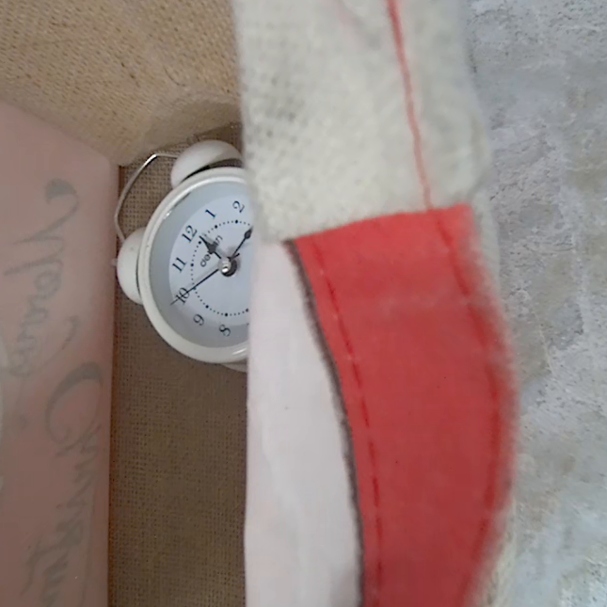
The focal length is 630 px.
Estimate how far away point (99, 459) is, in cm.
30.6
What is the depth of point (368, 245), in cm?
8.3
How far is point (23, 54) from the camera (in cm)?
21.3
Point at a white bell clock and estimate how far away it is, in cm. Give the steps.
Pixel: (187, 257)
Edge pixels: (179, 351), (191, 146)
Size in the image = √((191 − 179)² + (351 − 146)²) = 205 px
Real size ≈ 8.6 cm
Depth = focal length × real size ÷ size in the image = 630 × 8.6 ÷ 205 = 26.4 cm
